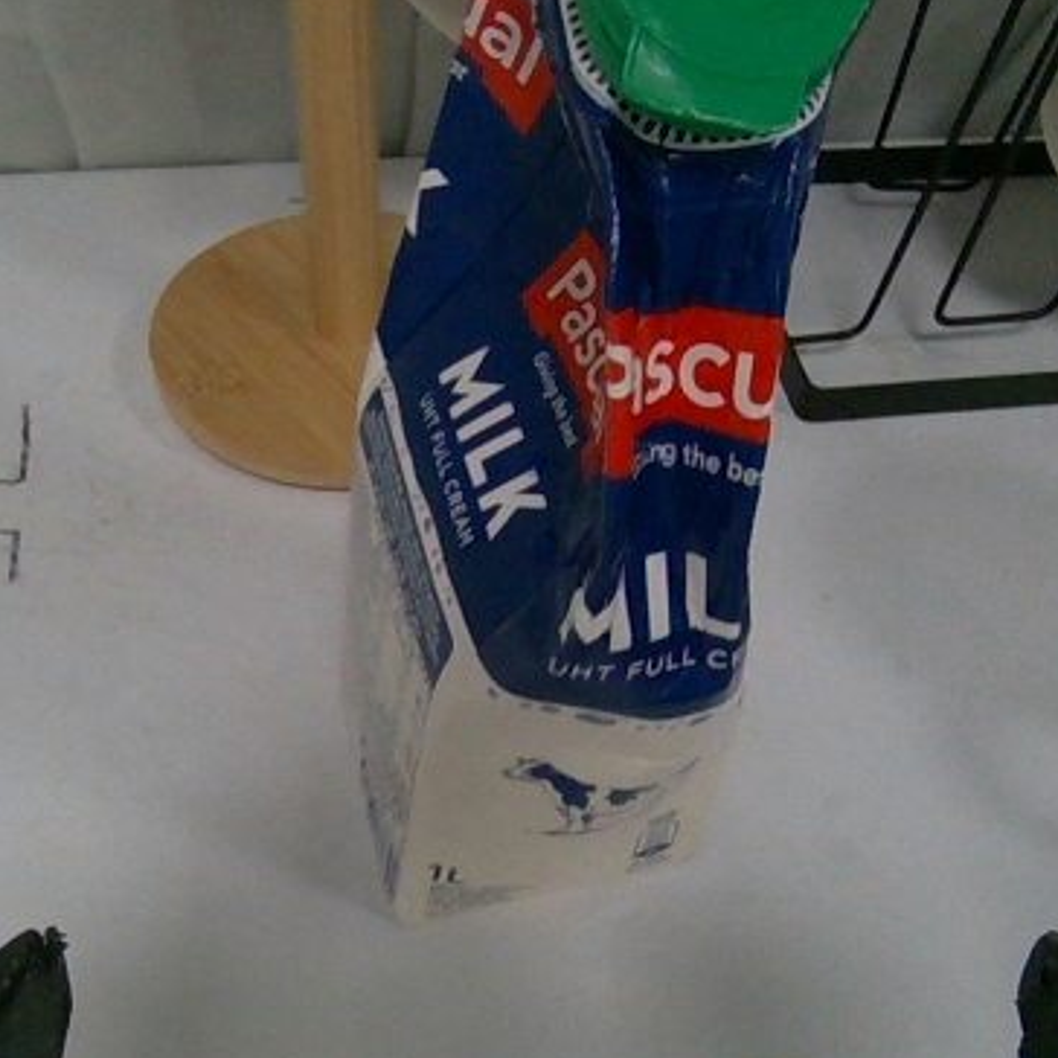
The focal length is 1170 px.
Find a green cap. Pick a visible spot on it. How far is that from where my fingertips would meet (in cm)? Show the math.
Where the fingertips would meet: at (516, 942), depth ≈ 10.2 cm
Green cap: at (716, 56), depth ≈ 11.2 cm
Ahead = object depth − fingertip depth = 11.2 − 10.2 = 1.0 cm
Right of the fingertips ≈ 2.1 cm
Down from the fingertips ≈ -8.4 cm
Distance = √(ahead² + right² + down²) = √(1.0² + 2.1² + (-8.4)²) = 8.7 cm
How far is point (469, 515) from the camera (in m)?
0.185
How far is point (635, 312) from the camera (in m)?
0.133
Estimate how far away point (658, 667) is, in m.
0.162
